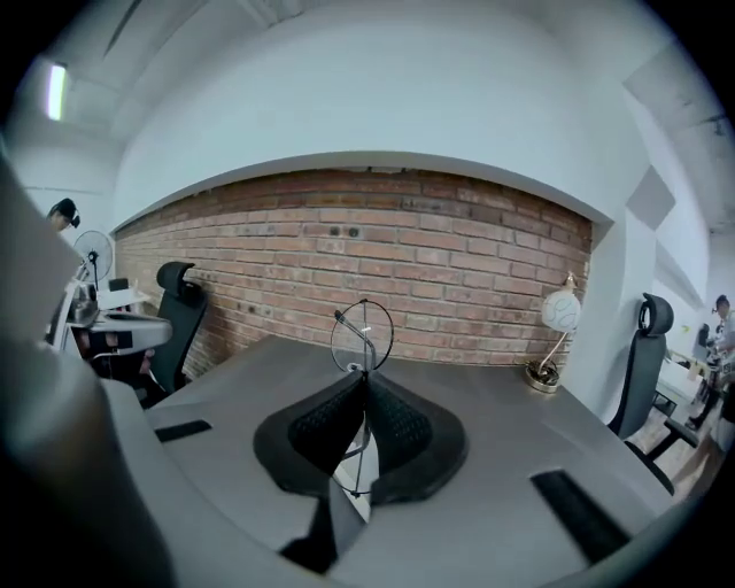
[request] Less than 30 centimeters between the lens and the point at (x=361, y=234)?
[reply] No.
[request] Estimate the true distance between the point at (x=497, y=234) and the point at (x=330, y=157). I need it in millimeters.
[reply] 617 millimeters.
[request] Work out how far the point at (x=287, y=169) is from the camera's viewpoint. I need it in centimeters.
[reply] 52.4 centimeters.
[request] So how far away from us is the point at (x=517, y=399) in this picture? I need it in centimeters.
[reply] 38.2 centimeters.
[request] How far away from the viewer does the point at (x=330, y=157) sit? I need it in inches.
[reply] 18.0 inches.
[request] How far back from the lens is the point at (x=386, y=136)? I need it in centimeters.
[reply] 39.5 centimeters.
